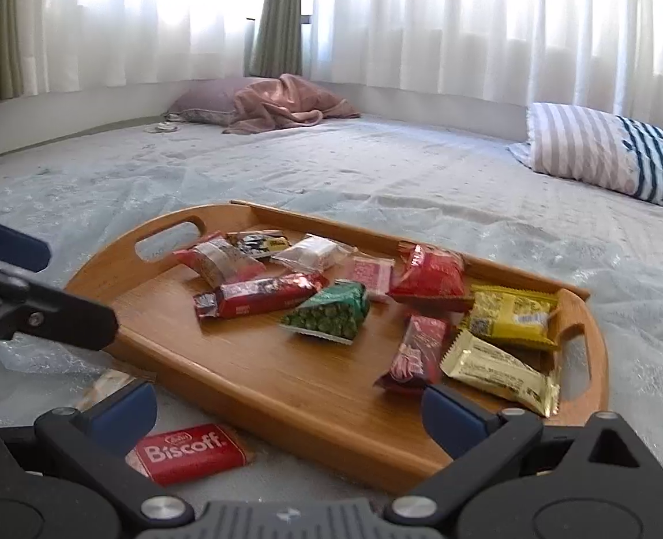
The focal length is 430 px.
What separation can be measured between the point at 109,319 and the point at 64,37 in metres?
1.172

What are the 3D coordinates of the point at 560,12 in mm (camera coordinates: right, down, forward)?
(872, -948, 1221)

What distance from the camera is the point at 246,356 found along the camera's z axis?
254mm

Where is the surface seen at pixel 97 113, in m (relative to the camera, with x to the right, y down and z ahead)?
(-0.715, -0.494, 1.133)

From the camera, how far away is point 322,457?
182 mm

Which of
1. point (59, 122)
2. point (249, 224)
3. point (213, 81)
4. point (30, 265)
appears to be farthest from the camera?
point (213, 81)

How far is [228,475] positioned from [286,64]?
1771 mm

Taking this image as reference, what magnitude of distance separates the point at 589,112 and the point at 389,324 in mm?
1236

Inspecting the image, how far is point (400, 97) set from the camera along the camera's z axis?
5.481 feet

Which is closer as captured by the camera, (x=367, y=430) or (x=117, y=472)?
(x=117, y=472)

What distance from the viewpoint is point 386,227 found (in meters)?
0.481

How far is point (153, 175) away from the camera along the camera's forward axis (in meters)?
0.606

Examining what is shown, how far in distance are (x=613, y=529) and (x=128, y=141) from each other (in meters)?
1.158

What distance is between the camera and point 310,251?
1.161 ft

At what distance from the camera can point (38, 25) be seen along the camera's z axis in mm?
778

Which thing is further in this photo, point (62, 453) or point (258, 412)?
point (258, 412)

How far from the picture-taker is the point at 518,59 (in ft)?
4.549
